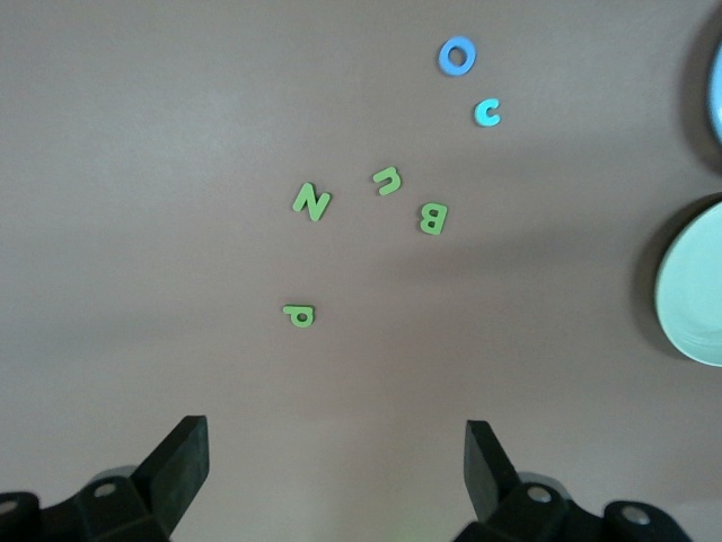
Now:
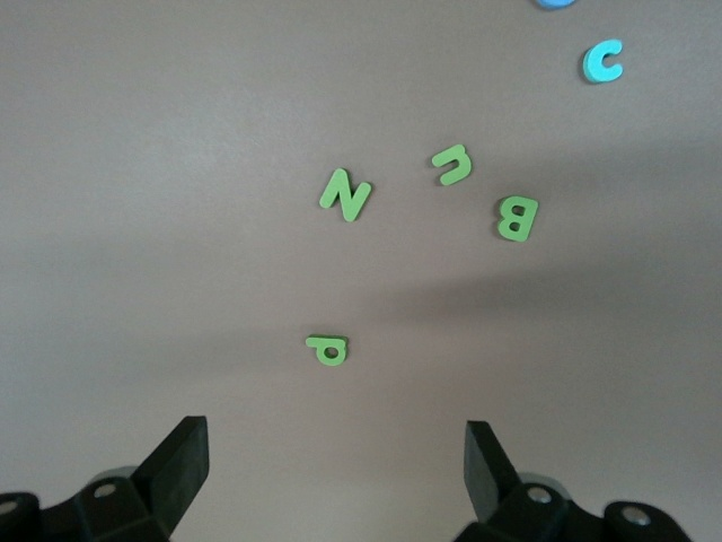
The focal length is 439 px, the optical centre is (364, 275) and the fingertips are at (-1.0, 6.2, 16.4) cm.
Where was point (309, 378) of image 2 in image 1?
[284, 338]
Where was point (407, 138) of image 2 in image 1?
[355, 161]
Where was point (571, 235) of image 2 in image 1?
[471, 229]
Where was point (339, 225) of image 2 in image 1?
[307, 223]
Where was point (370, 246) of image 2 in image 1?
[330, 238]
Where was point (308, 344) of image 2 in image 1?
[284, 311]
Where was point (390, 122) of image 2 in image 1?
[343, 150]
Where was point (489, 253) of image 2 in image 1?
[414, 243]
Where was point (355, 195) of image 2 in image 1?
[319, 202]
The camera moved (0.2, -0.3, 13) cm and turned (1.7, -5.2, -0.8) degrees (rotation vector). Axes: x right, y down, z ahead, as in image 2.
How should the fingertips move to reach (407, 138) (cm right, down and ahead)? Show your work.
Match in image 1: (355, 161)
Lens distortion: small
Without the rotation = (355, 161) rotated by (-1.7, 5.2, 0.8) degrees = (396, 175)
Shift in y = 175 − 138 = 37 px
Pixels from centre = 175 − 275 = -100 px
Depth = (focal length × move down − pixels from centre × move ahead) / shift = (439 × (-0.3) − (-100) × 13) / 37 = (-131.7 − (-1300)) / 37 = 1168.3 / 37 = 31.6 cm
Right of the camera = (x − centre x) × depth / focal length = (407 − 364) × 31.6 / 439 = 3.1 cm
Down from the camera = (y − centre y) × depth / focal length = (138 − 275) × 31.6 / 439 = -9.9 cm
From the fingertips = (right, down, depth) − fingertips = (3.1, -9.9, 31.6) − (-1.0, 6.2, 16.4) = (4.1, -16.1, 15.2) cm
Would the fingertips close on that exact spot? no
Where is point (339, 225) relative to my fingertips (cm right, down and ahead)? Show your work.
Match in image 1: (307, 223)
Lens distortion: small
Without the rotation = (307, 223) rotated by (-1.7, 5.2, 0.8) degrees = (348, 236)
Shift in y = 236 − 225 = 11 px
Pixels from centre = 236 − 275 = -39 px
Depth = (focal length × move down − pixels from centre × move ahead) / shift = (439 × (-0.3) − (-39) × 13) / 11 = (-131.7 − (-507)) / 11 = 375.3 / 11 = 34.1 cm
Right of the camera = (x − centre x) × depth / focal length = (339 − 364) × 34.1 / 439 = -1.9 cm
Down from the camera = (y − centre y) × depth / focal length = (225 − 275) × 34.1 / 439 = -3.9 cm
From the fingertips = (right, down, depth) − fingertips = (-1.9, -3.9, 34.1) − (-1.0, 6.2, 16.4) = (-0.9, -10.1, 17.7) cm
Would the fingertips close on that exact spot? no
